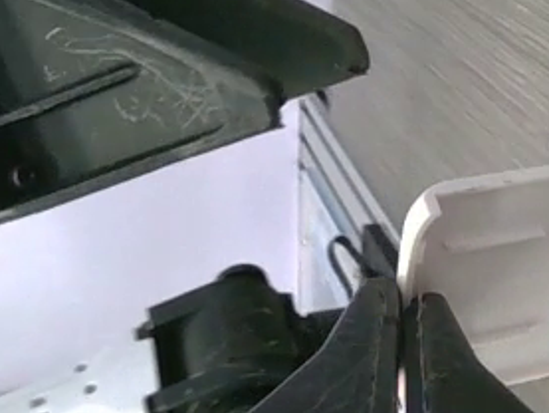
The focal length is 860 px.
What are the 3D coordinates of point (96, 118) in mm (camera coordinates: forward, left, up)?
(221, 43, 22)

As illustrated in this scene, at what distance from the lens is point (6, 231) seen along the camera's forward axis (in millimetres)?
758

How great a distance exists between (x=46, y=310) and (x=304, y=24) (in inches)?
24.00

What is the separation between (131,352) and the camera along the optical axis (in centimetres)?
48.2

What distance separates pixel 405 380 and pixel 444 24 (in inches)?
13.74

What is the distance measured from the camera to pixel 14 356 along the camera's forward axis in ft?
2.653

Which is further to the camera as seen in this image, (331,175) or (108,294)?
(108,294)

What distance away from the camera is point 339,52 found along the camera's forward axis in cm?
23.9

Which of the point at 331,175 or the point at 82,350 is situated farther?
the point at 82,350

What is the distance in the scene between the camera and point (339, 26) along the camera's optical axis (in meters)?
0.240

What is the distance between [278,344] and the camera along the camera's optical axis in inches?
18.39

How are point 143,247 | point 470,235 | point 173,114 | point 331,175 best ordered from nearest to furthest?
point 470,235, point 173,114, point 331,175, point 143,247

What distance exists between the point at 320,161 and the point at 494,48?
0.357 m

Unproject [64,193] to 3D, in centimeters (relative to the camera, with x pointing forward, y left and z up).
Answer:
(23.0, 5.2, 0.3)

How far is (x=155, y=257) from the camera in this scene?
2.616 feet

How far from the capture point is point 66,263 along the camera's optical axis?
78.2 centimetres

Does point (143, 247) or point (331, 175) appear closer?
point (331, 175)

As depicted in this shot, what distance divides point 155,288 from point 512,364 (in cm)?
67.2

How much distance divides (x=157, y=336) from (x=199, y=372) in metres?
0.036

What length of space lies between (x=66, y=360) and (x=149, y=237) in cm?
14.2

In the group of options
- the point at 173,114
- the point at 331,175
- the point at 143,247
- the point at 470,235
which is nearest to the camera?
the point at 470,235

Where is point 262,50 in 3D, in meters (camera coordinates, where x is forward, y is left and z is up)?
(0.244, 0.002, 0.043)

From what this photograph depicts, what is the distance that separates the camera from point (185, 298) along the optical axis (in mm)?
495
